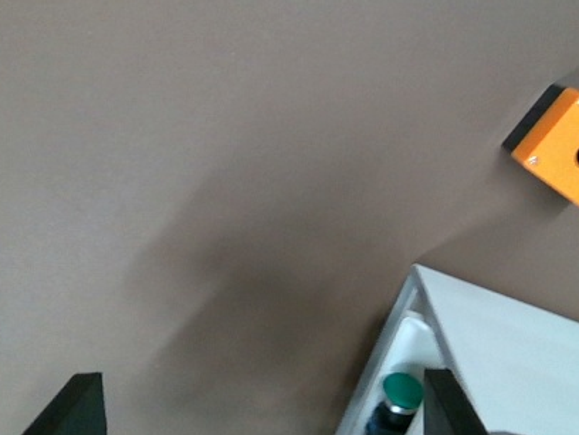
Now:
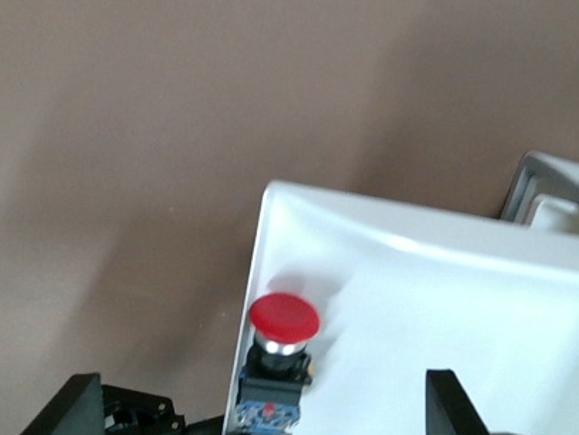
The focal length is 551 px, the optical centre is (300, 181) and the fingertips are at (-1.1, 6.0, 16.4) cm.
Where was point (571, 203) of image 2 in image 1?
[428, 326]
